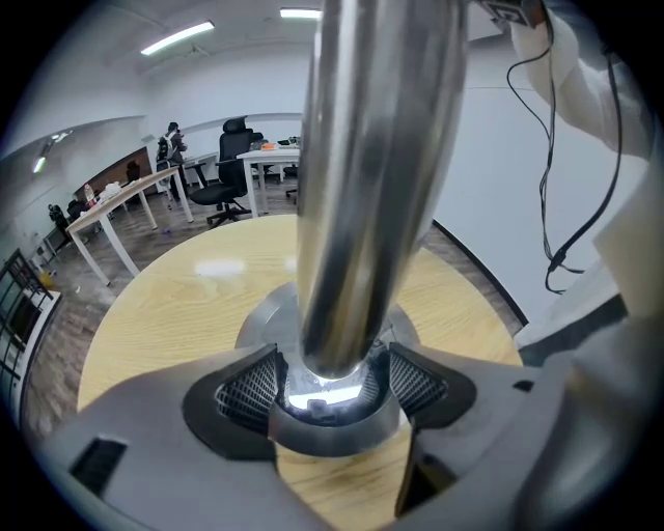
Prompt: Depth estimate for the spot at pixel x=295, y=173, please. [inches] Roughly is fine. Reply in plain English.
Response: I'd say 79 inches.

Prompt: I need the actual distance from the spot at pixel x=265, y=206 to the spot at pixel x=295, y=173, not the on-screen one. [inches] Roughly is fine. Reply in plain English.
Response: Best guess: 26 inches.

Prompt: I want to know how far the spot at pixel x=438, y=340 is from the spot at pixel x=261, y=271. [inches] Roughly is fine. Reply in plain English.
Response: Roughly 11 inches.

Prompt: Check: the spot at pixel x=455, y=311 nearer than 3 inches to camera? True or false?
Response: False.

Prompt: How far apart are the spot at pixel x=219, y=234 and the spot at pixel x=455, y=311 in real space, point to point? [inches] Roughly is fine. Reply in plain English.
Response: About 18 inches, straight-line.

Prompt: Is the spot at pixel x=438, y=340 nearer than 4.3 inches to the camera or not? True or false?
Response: False.

